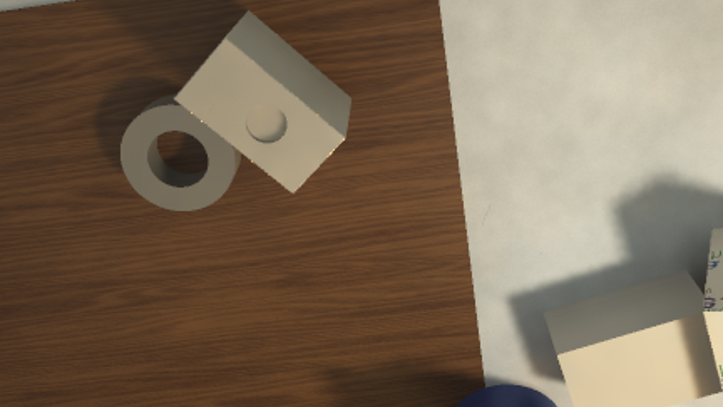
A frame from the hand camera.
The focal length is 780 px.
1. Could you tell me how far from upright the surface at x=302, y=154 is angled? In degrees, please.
~90°.
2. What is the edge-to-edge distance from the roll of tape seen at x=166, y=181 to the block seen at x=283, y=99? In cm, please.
~1.3 cm.
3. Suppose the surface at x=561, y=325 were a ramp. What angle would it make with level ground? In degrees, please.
~90°.
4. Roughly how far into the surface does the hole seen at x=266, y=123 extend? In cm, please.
~0.3 cm.
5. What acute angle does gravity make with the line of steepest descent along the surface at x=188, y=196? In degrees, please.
~89°.
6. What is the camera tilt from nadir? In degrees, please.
~25°.
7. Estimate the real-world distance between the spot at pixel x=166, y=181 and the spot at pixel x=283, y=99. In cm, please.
~10.4 cm.
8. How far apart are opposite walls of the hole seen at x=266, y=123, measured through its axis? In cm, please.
~1.9 cm.
